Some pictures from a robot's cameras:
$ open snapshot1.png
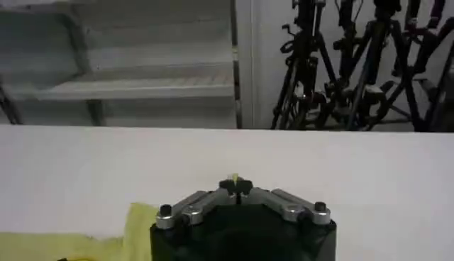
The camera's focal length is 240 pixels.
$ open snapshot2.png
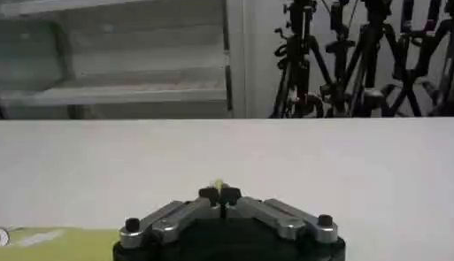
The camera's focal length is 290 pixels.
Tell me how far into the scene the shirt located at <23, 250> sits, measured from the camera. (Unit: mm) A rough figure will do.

287 millimeters

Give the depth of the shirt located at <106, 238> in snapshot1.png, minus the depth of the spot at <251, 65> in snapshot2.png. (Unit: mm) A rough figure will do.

-1277 millimeters

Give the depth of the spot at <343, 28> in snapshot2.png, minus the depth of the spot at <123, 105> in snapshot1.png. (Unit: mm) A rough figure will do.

-309 millimeters

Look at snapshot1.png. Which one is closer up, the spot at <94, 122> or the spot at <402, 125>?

the spot at <402, 125>

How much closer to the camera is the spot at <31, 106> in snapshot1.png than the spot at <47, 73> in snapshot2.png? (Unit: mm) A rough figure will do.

336 millimeters

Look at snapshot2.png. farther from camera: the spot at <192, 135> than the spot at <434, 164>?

yes

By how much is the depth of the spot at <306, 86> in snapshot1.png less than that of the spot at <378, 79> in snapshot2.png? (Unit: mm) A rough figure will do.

380 millimeters

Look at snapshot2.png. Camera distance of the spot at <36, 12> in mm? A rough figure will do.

1079 millimeters

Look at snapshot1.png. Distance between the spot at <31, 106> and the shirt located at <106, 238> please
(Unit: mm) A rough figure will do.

1122 millimeters

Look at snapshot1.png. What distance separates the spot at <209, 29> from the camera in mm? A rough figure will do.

1117 millimeters

